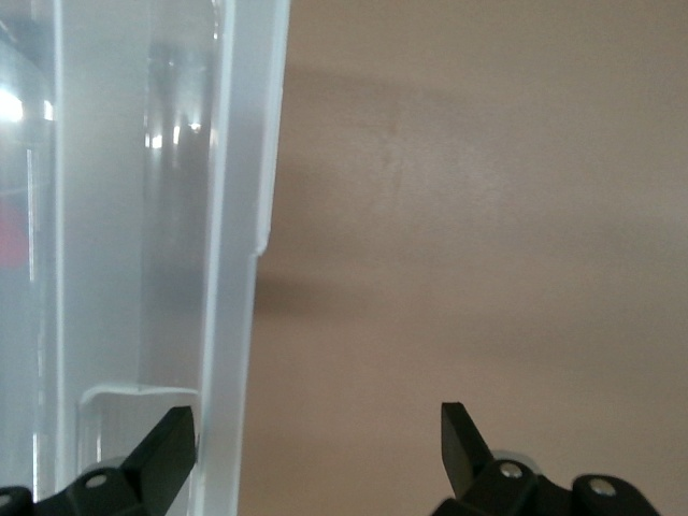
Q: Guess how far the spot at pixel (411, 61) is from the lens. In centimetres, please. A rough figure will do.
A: Close to 29 centimetres.
